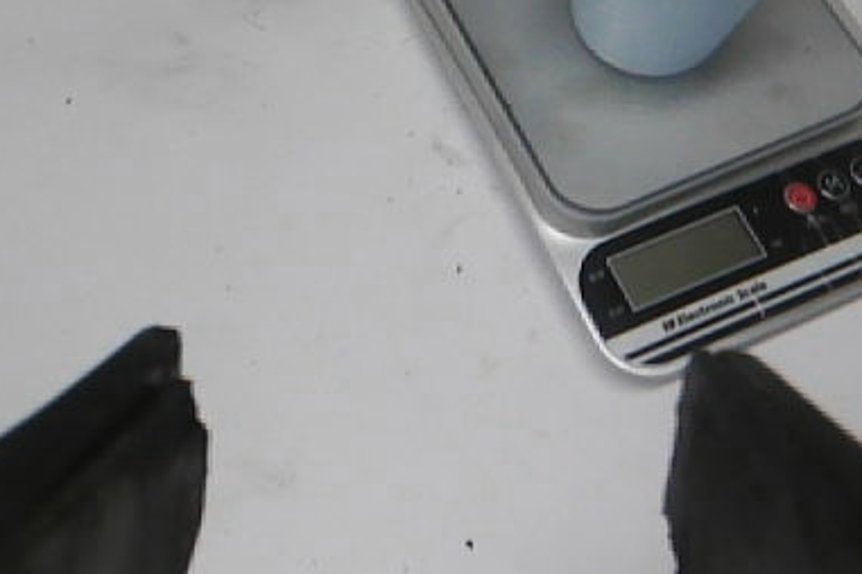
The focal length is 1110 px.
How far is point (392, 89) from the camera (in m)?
0.44
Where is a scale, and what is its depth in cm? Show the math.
Position in the image: (727, 199)
Opposite edges: (512, 177), (838, 1)
Apparent span = sqrt((838 - 512)**2 + (177 - 1)**2) = 370 px
Real span ~ 14.5 cm
Depth = focal length * real span / apparent span = 1110 * 14.5 / 370 = 43.5 cm
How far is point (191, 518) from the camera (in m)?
0.12
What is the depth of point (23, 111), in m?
0.42
